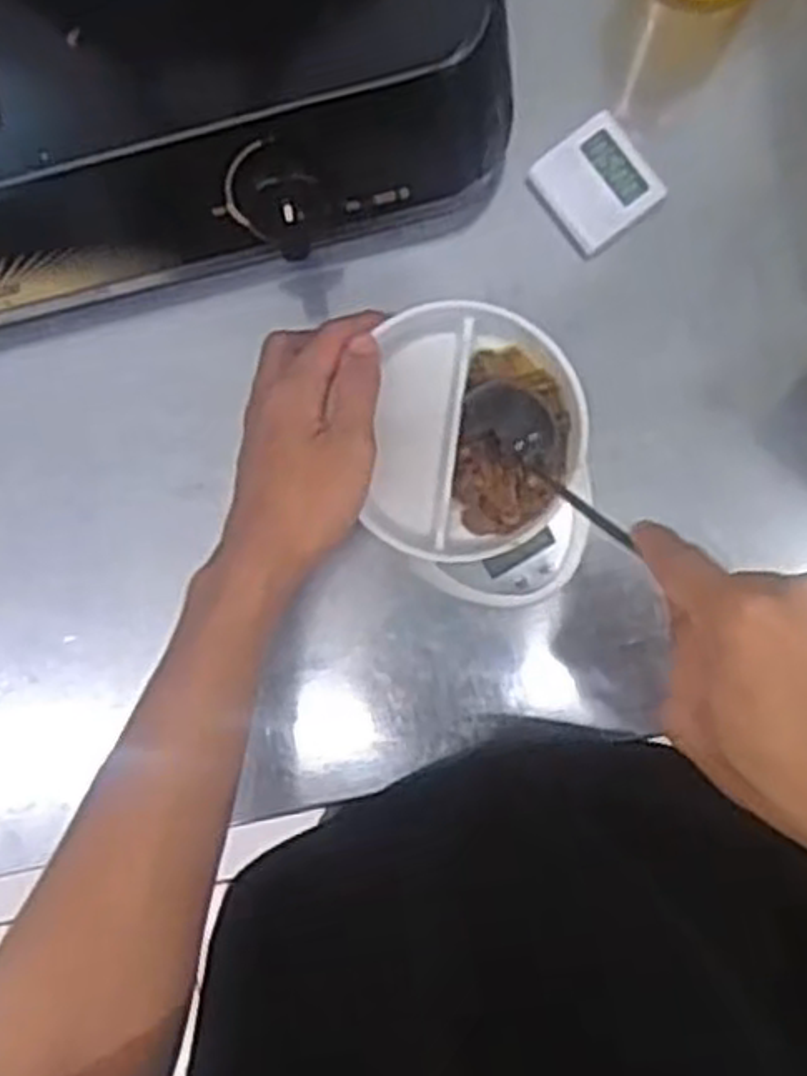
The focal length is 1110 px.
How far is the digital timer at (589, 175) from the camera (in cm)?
59.4
